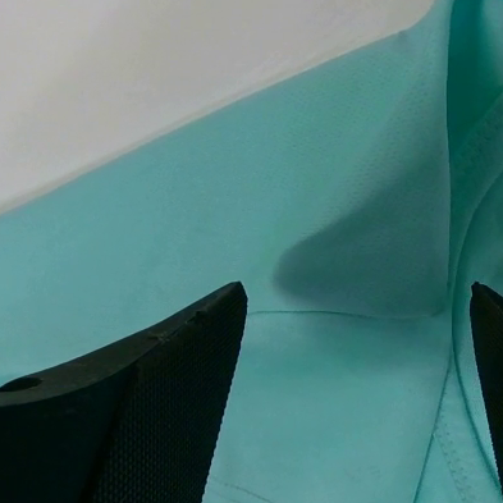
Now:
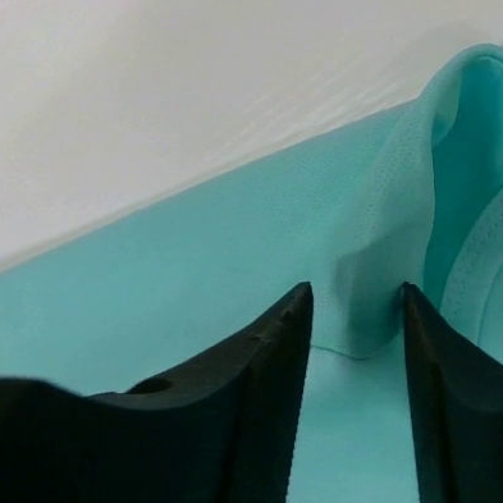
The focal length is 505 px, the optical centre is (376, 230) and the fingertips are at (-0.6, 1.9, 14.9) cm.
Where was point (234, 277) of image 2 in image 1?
[204, 232]
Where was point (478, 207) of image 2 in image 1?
[455, 143]
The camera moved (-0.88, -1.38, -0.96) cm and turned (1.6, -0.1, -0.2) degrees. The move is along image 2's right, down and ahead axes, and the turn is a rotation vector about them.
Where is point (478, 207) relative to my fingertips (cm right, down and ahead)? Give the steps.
Match in image 1: (455, 143)
Lens distortion: small
Corrected for the turn = (455, 143) rotated by (-1.6, 0.1, 0.2) degrees = (456, 158)
Disparity in y = 158 − 207 = -49 px
Pixels from centre = 158 − 230 = -72 px
Depth = (focal length × move down − pixels from centre × move ahead) / disparity = (505 × (-1.38) − (-72) × (-0.96)) / (-49) = (-696.9 − 69.12) / (-49) = -766.02 / (-49) = 15.6 cm
Right of the camera = (x − centre x) × depth / focal length = (478 − 376) × 15.6 / 505 = 3.2 cm
Down from the camera = (y − centre y) × depth / focal length = (207 − 230) × 15.6 / 505 = -0.7 cm
From the fingertips = (right, down, depth) − fingertips = (3.2, -0.7, 15.6) − (-0.6, 1.9, 14.9) = (3.8, -2.6, 0.7) cm
Between the fingers? no
